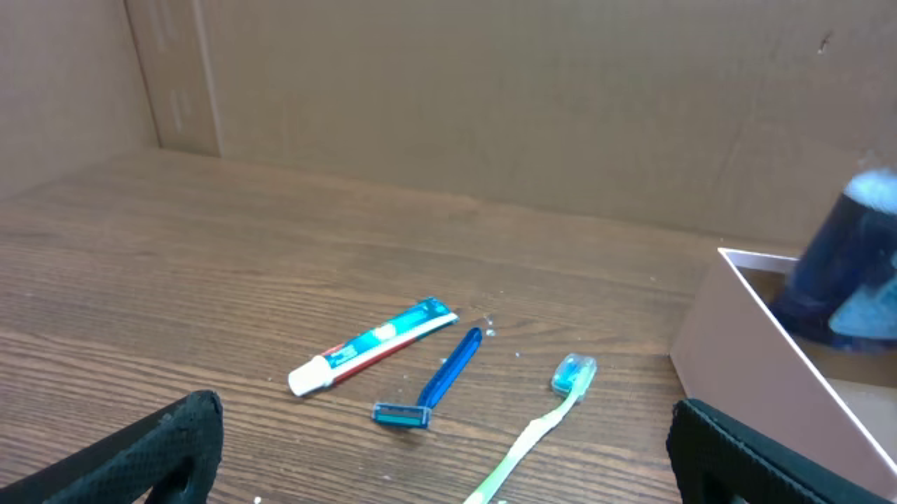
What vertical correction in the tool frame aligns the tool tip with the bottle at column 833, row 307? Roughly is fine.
Down: 77 millimeters.
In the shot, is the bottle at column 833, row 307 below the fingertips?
No.
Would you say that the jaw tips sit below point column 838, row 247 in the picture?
Yes.
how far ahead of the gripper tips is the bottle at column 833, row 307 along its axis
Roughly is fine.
161 millimeters.
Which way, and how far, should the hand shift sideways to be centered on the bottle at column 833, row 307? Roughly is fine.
Right: 233 millimeters.
